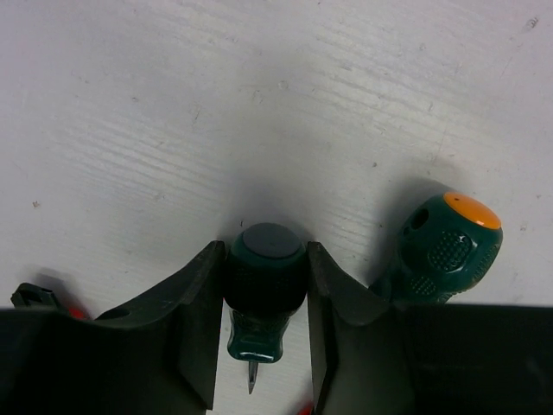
hey which is further back, the spot at pixel 123,322 or the green screwdriver @ 264,278 green screwdriver @ 264,278
What distance separates the spot at pixel 87,197 from the camera? In cm, please. 14.0
What's the depth to the spot at pixel 73,211? In cm, please. 14.3
Find the real distance, not the image one, between the spot at pixel 123,322 and the green screwdriver @ 264,278. In cm, please. 6.4
Is the camera more than 9.8cm away from the spot at pixel 451,169? Yes or no? Yes
Give me the direct distance from the spot at pixel 460,255 to the spot at pixel 354,232. In cm, please. 4.3
What distance separates the spot at pixel 354,232 from the camera? In cm, please. 14.9
Does the spot at pixel 460,255 lie beyond 20cm of the camera? Yes or no? No
